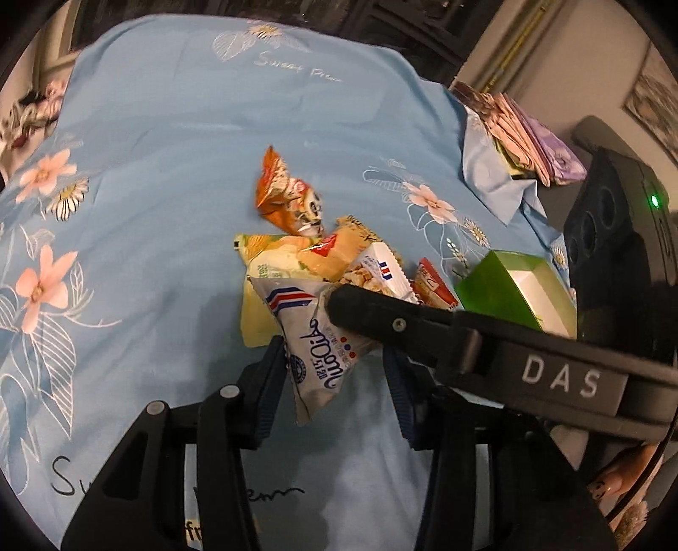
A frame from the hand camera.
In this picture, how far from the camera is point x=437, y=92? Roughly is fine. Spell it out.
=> Forty-nine centimetres.
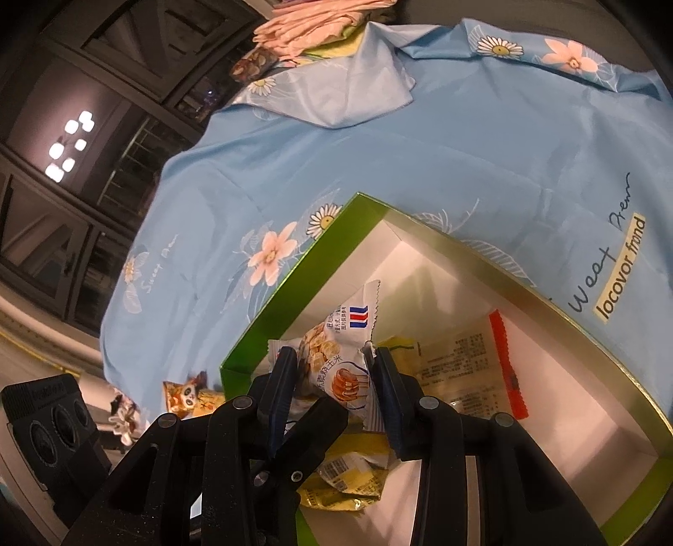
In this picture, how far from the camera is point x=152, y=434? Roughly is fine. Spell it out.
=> Six centimetres.
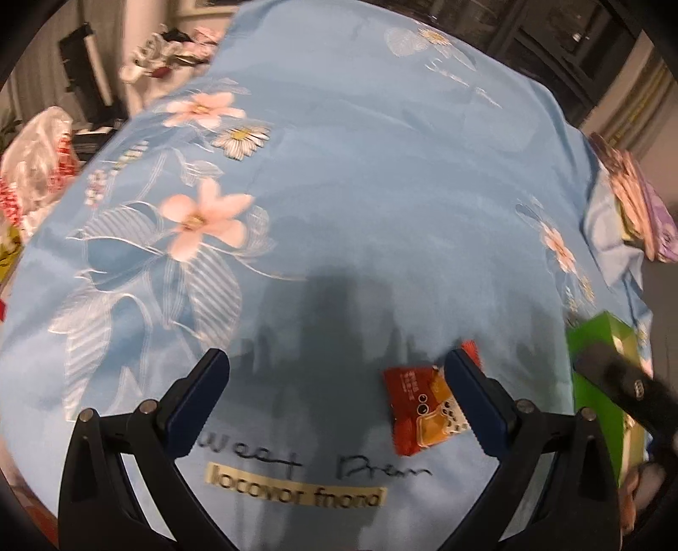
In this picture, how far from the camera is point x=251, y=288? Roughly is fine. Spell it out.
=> Seventeen centimetres.
